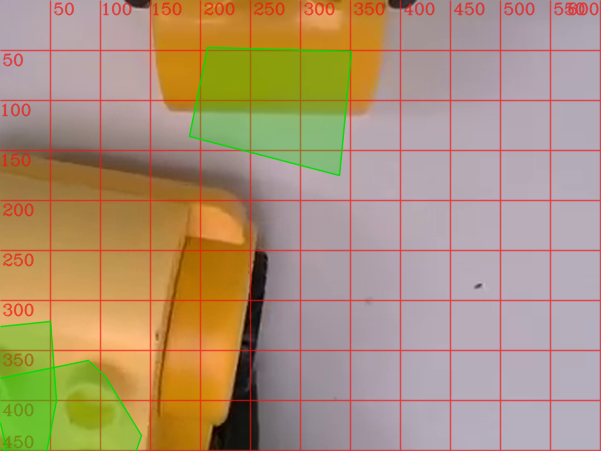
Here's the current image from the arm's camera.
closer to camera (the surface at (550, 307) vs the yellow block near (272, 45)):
yellow block near (272, 45)
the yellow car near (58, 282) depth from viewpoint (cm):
9.6
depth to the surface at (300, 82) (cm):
9.4
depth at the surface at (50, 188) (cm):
10.5
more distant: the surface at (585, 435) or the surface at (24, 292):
surface at (585, 435)
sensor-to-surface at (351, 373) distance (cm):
14.5
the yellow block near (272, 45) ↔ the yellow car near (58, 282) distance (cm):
4.7
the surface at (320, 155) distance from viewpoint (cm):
12.4
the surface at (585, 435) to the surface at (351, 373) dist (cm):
5.9
